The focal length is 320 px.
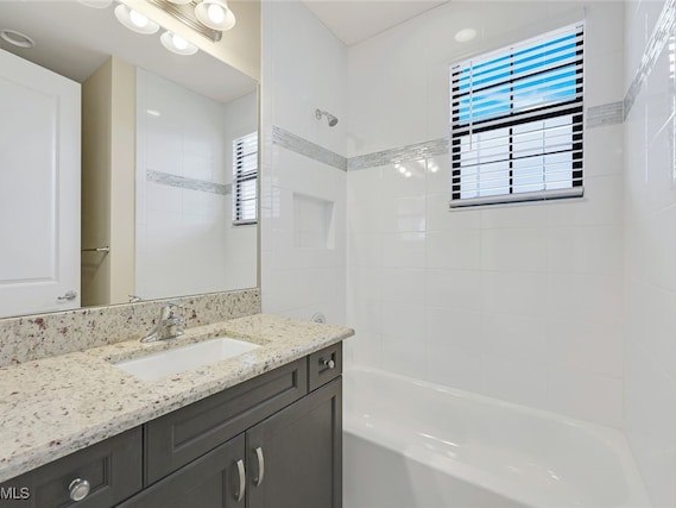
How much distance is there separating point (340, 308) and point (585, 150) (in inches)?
64.5

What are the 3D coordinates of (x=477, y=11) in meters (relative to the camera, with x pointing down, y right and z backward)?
(-1.36, 0.78, -1.85)

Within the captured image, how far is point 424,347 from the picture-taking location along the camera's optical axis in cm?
205

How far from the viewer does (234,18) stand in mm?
1501

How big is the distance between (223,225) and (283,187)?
431mm

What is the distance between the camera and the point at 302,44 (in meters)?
1.95

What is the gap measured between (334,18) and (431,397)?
2.44 m

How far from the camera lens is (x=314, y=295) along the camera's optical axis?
81.2 inches

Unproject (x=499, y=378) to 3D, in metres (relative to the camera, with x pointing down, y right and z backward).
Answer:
(0.69, 0.89, -1.82)

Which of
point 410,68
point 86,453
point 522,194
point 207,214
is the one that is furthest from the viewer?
point 410,68

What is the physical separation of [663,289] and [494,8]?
166 centimetres

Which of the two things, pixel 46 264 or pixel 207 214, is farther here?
pixel 207 214

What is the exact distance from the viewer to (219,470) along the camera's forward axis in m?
0.81

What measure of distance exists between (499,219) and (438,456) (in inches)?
47.6

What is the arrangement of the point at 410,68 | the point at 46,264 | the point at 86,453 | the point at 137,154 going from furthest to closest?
the point at 410,68
the point at 137,154
the point at 46,264
the point at 86,453

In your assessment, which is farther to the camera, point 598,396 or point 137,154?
point 598,396

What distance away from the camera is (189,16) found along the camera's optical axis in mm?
1337

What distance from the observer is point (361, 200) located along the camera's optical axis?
7.53 ft

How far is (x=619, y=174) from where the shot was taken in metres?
1.51

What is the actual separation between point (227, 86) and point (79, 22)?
1.91 feet

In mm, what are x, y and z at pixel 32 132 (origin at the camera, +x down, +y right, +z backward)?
(-360, -908, -931)

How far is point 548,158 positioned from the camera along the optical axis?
1.69 metres

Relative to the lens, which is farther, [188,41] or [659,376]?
[188,41]
